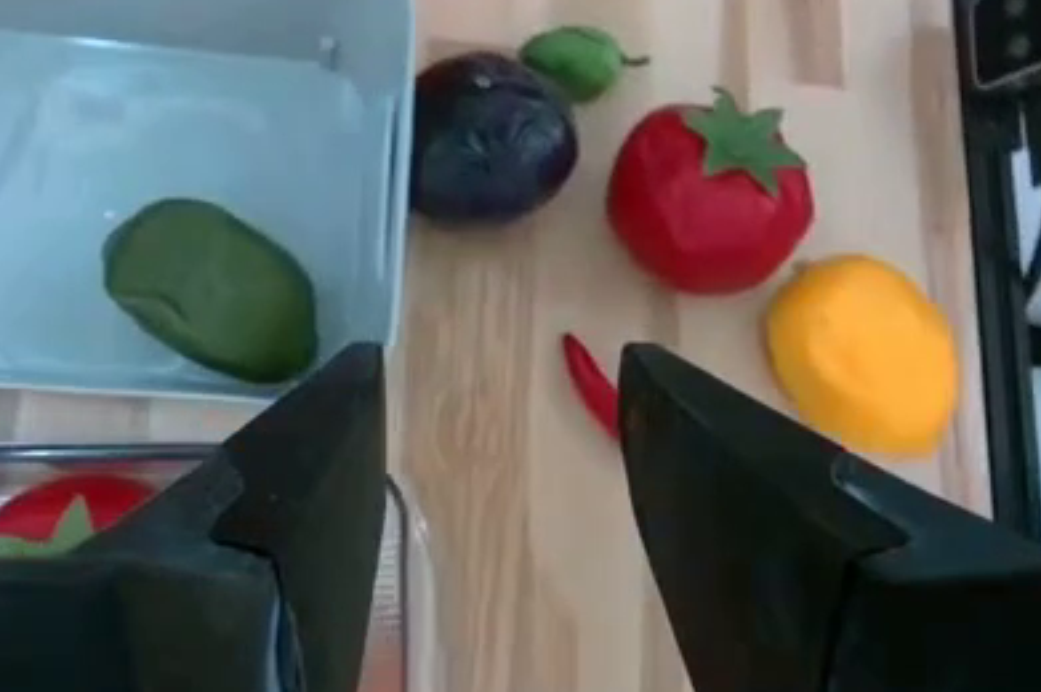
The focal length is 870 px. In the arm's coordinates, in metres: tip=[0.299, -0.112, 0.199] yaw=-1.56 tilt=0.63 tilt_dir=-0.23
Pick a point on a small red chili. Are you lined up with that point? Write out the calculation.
Small red chili: pixel (595, 389)
Where the gripper would land, going straight down: (357, 437)
Error right in the picture ≈ 0.084 m
Error up in the picture ≈ 0.017 m
Picture right, in the arm's axes = (cos(yaw), sin(yaw)) = (cos(-1.56), sin(-1.56)) = (0.011, -1.000)
Picture up, in the arm's axes = (-sin(yaw), cos(yaw)) = (1.000, 0.011)
Move = error right × picture right + error up × picture up = 0.084 × (0.011, -1.000) + 0.017 × (1.000, 0.011) = (0.018, -0.084) m
Target = tip + move = (0.299, -0.112) + (0.018, -0.084) = (0.317, -0.196) m
Length of the move = √(0.018² + (-0.084)²) = 0.086 m
Lined up (within 0.02 m)? 0.086 ≥ 0.02, so no
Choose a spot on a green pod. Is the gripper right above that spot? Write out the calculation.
Green pod: pixel (206, 280)
Where the gripper would land, going straight down: (357, 437)
Error right in the picture ≈ -0.051 m
Error up in the picture ≈ 0.045 m
Picture right, in the arm's axes = (cos(yaw), sin(yaw)) = (cos(-1.56), sin(-1.56)) = (0.011, -1.000)
Picture up, in the arm's axes = (-sin(yaw), cos(yaw)) = (1.000, 0.011)
Move = error right × picture right + error up × picture up = -0.051 × (0.011, -1.000) + 0.045 × (1.000, 0.011) = (0.044, 0.051) m
Target = tip + move = (0.299, -0.112) + (0.044, 0.051) = (0.343, -0.061) m
Length of the move = √(0.044² + 0.051²) = 0.067 m
Lined up (within 0.02 m)? 0.067 ≥ 0.02, so no
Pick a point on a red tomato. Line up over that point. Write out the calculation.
Red tomato: pixel (57, 512)
Where the gripper would land, going straight down: (357, 437)
Error right in the picture ≈ -0.088 m
Error up in the picture ≈ -0.023 m
Picture right, in the arm's axes = (cos(yaw), sin(yaw)) = (cos(-1.56), sin(-1.56)) = (0.011, -1.000)
Picture up, in the arm's axes = (-sin(yaw), cos(yaw)) = (1.000, 0.011)
Move = error right × picture right + error up × picture up = -0.088 × (0.011, -1.000) + (-0.023) × (1.000, 0.011) = (-0.024, 0.088) m
Target = tip + move = (0.299, -0.112) + (-0.024, 0.088) = (0.275, -0.024) m
Length of the move = √((-0.024)² + 0.088²) = 0.091 m
Lined up before moving (within 0.02 m)? 0.091 ≥ 0.02, so no
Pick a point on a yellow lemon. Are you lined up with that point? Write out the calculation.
Yellow lemon: pixel (855, 326)
Where the gripper would land, going straight down: (357, 437)
Error right in the picture ≈ 0.161 m
Error up in the picture ≈ 0.035 m
Picture right, in the arm's axes = (cos(yaw), sin(yaw)) = (cos(-1.56), sin(-1.56)) = (0.011, -1.000)
Picture up, in the arm's axes = (-sin(yaw), cos(yaw)) = (1.000, 0.011)
Move = error right × picture right + error up × picture up = 0.161 × (0.011, -1.000) + 0.035 × (1.000, 0.011) = (0.037, -0.161) m
Target = tip + move = (0.299, -0.112) + (0.037, -0.161) = (0.336, -0.273) m
Length of the move = √(0.037² + (-0.161)²) = 0.165 m
Lined up (within 0.02 m)? 0.165 ≥ 0.02, so no
